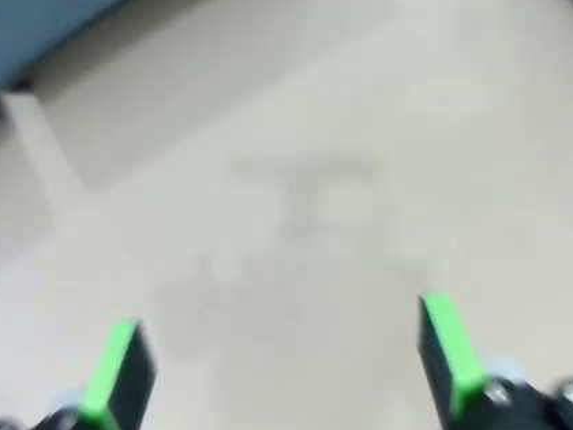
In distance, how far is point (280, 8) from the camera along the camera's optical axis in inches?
11.07

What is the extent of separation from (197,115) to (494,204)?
7.32 inches

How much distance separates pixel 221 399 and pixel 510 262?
19.6 cm

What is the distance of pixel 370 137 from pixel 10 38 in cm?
20.9

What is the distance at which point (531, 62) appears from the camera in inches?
10.88

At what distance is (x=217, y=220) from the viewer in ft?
0.945

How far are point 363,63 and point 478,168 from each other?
0.305 ft

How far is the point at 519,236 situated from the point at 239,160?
17.6 cm

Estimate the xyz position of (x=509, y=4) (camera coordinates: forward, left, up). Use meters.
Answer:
(0.275, -0.144, 0.132)

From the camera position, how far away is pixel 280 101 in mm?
284

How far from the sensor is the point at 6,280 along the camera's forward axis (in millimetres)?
294

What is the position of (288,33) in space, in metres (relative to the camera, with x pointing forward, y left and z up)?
(0.282, -0.002, 0.108)

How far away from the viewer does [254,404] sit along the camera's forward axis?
29.2 centimetres

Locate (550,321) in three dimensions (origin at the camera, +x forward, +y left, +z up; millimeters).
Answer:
(284, -169, -71)

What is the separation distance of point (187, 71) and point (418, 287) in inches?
7.41

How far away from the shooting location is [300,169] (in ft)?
0.935

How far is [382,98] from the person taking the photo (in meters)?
0.281

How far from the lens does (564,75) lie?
276mm
